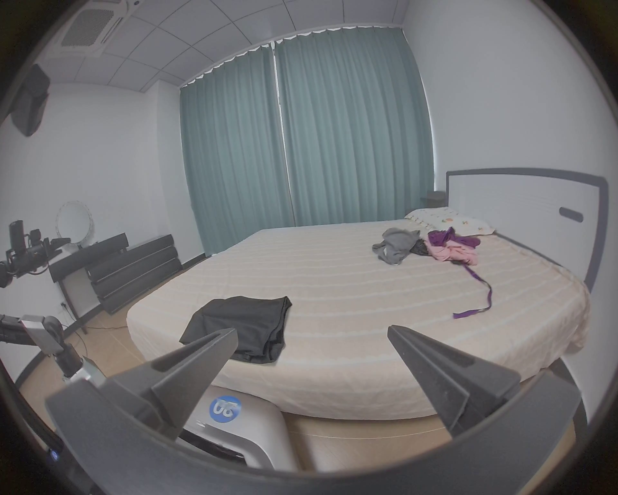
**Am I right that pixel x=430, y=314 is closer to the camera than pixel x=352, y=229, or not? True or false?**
True.

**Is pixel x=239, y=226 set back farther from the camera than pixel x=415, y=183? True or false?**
True.

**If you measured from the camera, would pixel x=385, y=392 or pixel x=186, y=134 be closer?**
Pixel x=385, y=392.

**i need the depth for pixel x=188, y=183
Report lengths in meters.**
2.17 m.

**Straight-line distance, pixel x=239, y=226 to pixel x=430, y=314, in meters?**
2.33 m.

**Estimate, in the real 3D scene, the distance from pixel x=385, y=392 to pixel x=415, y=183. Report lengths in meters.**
2.02 m.

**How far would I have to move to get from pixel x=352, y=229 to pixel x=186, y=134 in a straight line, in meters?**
2.79 m.

